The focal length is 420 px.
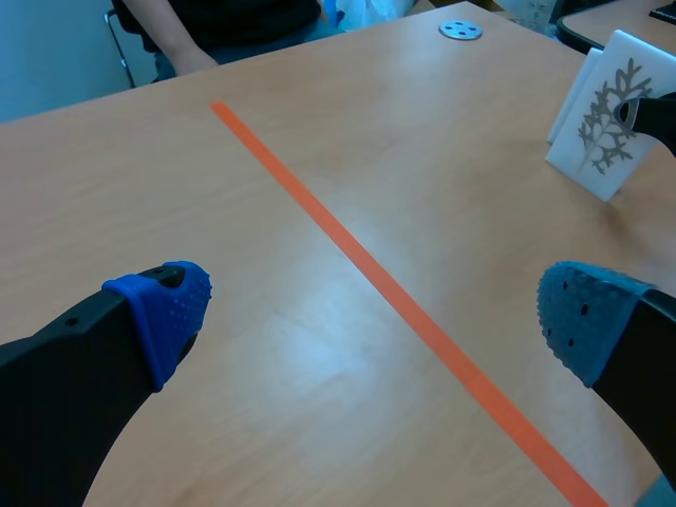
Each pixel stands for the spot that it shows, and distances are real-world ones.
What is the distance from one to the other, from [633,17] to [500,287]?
0.784 m

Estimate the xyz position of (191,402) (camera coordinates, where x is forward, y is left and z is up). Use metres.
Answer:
(0.305, 0.111, -0.104)

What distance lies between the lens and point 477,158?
0.505 m

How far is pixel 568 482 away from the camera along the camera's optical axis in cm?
27.9

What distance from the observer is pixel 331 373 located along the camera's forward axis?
12.72 inches

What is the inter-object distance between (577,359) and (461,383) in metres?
0.237

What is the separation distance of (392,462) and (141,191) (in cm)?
36.7

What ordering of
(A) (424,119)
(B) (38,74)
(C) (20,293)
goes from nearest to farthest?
1. (C) (20,293)
2. (A) (424,119)
3. (B) (38,74)

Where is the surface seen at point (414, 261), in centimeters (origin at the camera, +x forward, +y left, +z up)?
(39.7, -7.0, 0.1)

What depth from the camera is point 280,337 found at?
1.122ft

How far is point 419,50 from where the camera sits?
0.687 meters

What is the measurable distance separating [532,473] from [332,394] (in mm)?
149

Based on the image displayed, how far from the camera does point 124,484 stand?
0.270 meters

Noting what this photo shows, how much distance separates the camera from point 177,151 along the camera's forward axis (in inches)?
19.32

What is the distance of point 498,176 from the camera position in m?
0.484

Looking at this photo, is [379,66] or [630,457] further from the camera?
[379,66]

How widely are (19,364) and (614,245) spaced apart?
1.600 ft

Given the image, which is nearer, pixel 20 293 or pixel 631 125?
pixel 20 293

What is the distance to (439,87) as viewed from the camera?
2.012 feet

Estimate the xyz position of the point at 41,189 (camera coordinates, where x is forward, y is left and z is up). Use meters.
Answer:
(0.441, 0.321, 0.078)

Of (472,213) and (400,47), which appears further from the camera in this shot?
(400,47)

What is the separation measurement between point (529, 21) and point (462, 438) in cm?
225.1

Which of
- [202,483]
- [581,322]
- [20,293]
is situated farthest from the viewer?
[20,293]
